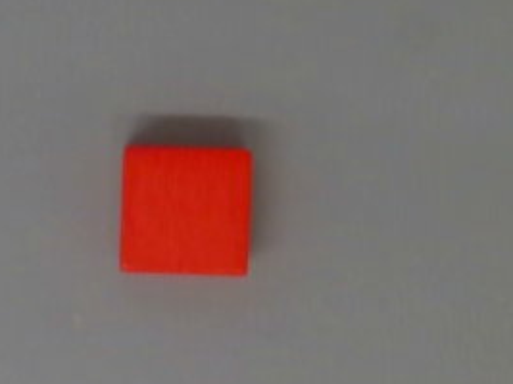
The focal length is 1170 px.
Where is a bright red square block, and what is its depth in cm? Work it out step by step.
Pixel: (185, 223)
Edges: (121, 208), (248, 212)
Apparent span = √((248 − 121)² + (212 − 208)²) = 127 px
True span ≈ 4.3 cm
Distance from the camera = focal length × true span / apparent span = 1170 × 4.3 / 127 = 39.6 cm
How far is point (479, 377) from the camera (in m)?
0.42
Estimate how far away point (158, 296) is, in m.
0.42
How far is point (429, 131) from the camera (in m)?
0.42
